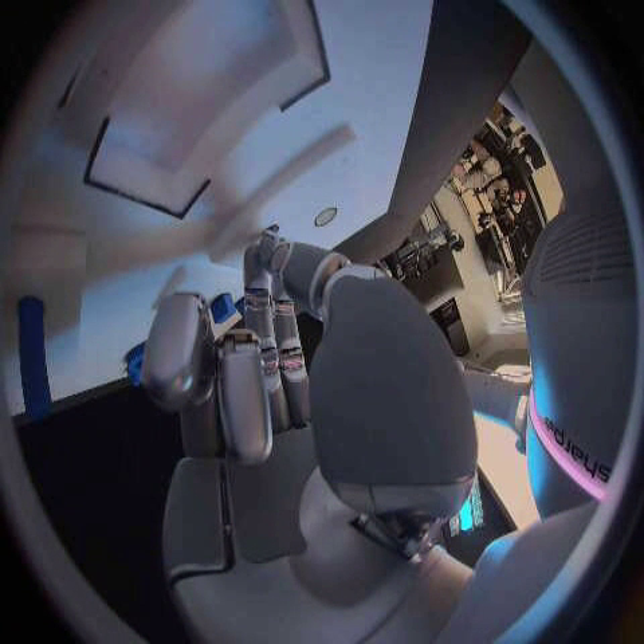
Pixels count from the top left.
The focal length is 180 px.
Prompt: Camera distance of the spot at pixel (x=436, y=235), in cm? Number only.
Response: 117.7

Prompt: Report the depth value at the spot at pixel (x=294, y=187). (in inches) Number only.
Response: 3.8

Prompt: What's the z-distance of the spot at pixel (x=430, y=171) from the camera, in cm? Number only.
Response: 17.6

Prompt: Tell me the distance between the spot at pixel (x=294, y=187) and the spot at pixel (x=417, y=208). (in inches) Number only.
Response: 12.4

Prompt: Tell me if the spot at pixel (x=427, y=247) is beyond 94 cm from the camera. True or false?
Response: True.

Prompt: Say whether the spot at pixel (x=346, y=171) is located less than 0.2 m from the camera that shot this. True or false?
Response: True.

